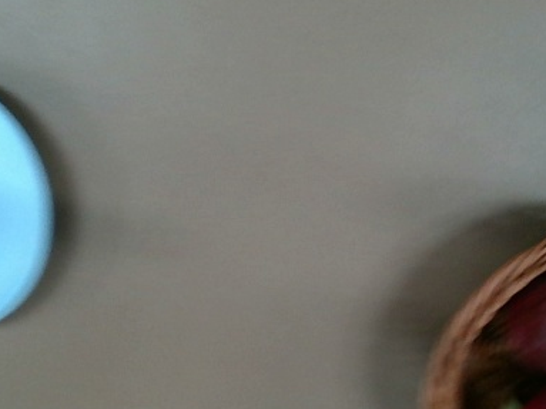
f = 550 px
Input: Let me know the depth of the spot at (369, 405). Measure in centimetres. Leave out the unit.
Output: 42.3
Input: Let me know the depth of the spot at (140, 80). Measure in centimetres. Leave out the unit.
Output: 38.9
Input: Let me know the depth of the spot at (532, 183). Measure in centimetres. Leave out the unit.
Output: 38.8
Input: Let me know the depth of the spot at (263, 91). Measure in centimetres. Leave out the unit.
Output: 38.7
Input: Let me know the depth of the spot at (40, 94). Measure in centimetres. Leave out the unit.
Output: 39.4
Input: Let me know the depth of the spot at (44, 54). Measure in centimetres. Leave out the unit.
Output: 38.9
